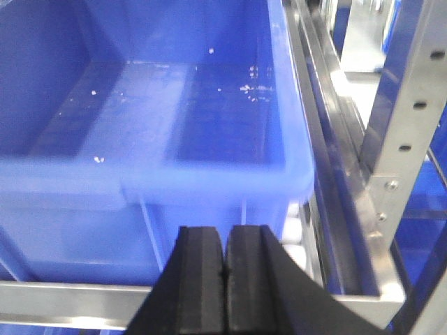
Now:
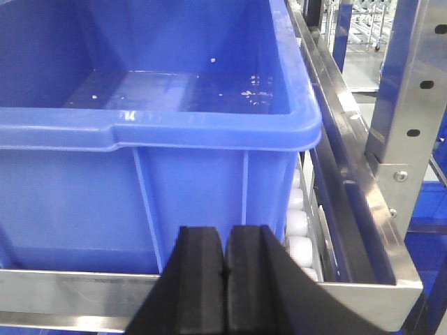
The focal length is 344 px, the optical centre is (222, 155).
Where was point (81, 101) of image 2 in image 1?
[80, 97]
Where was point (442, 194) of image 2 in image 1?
[435, 173]
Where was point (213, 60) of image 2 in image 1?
[211, 51]
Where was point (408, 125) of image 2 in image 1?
[400, 141]
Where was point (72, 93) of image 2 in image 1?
[71, 89]
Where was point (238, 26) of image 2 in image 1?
[237, 17]
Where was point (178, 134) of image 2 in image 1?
[181, 187]
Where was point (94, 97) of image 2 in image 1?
[93, 93]
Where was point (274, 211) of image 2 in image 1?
hidden
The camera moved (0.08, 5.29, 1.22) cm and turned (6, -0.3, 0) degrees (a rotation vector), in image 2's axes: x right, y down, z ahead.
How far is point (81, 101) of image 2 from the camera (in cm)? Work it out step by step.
Same point in image 1: (80, 97)
Lens distortion: small
Corrected for the turn = (80, 97) rotated by (-6, 0.3, 0) degrees = (84, 134)
Disparity in y = 134 − 101 = 33 px
Pixels from centre = 134 − 155 = -21 px
Depth = (focal length × move down − pixels from centre × move ahead) ÷ disparity = (344 × 5.29 − (-21) × 1.22) ÷ 33 = (1819.76 − (-25.62)) ÷ 33 = 1845.38 ÷ 33 = 55.9 cm
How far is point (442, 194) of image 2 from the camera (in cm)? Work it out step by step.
Same point in image 1: (435, 173)
Lens distortion: small
Corrected for the turn = (435, 173) rotated by (-6, 0.3, 0) degrees = (440, 210)
Disparity in y = 210 − 194 = 16 px
Pixels from centre = 210 − 155 = 55 px
Depth = (focal length × move down − pixels from centre × move ahead) ÷ disparity = (344 × 5.29 − 55 × 1.22) ÷ 16 = (1819.76 − 67.1) ÷ 16 = 1752.66 ÷ 16 = 109.5 cm
